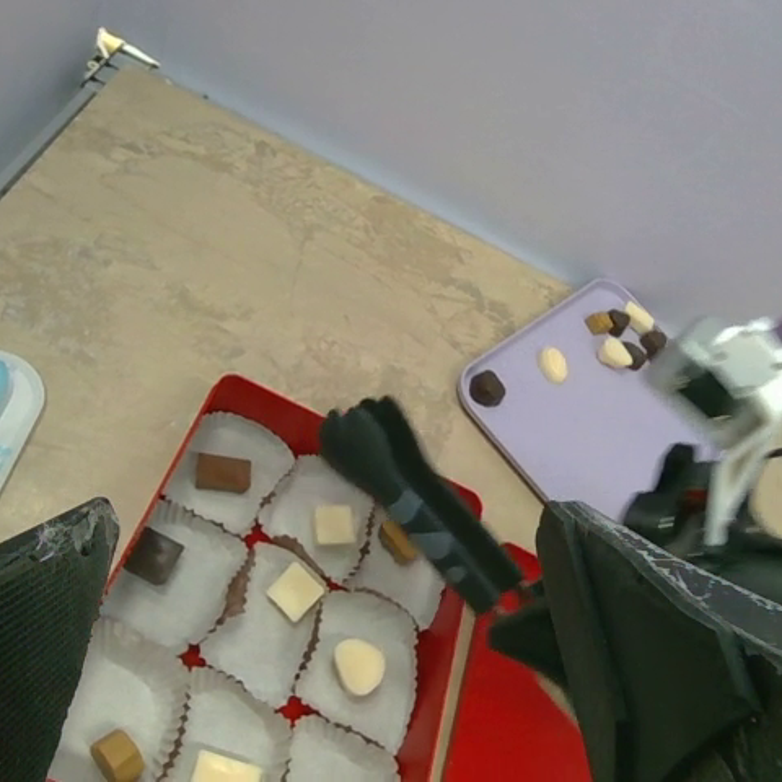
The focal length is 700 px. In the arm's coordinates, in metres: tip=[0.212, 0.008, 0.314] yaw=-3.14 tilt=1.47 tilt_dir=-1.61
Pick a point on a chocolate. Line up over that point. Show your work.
Chocolate: at (222, 471)
Spot straight below the gripper: (147, 746)
Gap right in the picture ≈ 0.016 m
Gap up in the picture ≈ 0.165 m
Picture right, in the arm's axes = (cos(yaw), sin(yaw)) = (cos(-3.14), sin(-3.14)) = (-1.000, -0.002)
Picture up, in the arm's axes = (-sin(yaw), cos(yaw)) = (0.002, -1.000)
Move = gap right × picture right + gap up × picture up = 0.016 × (-1.000, -0.002) + 0.165 × (0.002, -1.000) = (-0.016, -0.165) m
Goal = tip + move = (0.212, 0.008) + (-0.016, -0.165) = (0.196, -0.157) m
Length of the move = √((-0.016)² + (-0.165)²) = 0.166 m
Lined up to begin with (within 0.02 m)? 0.166 ≥ 0.02, so no
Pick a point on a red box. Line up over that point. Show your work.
Red box: at (240, 398)
Spot straight below the gripper: (147, 746)
Gap right in the picture ≈ 0.018 m
Gap up in the picture ≈ 0.212 m
Picture right, in the arm's axes = (cos(yaw), sin(yaw)) = (cos(-3.14), sin(-3.14)) = (-1.000, -0.002)
Picture up, in the arm's axes = (-sin(yaw), cos(yaw)) = (0.002, -1.000)
Move = gap right × picture right + gap up × picture up = 0.018 × (-1.000, -0.002) + 0.212 × (0.002, -1.000) = (-0.018, -0.212) m
Goal = tip + move = (0.212, 0.008) + (-0.018, -0.212) = (0.194, -0.204) m
Length of the move = √((-0.018)² + (-0.212)²) = 0.213 m
Lined up to begin with (within 0.02 m)? 0.213 ≥ 0.02, so no
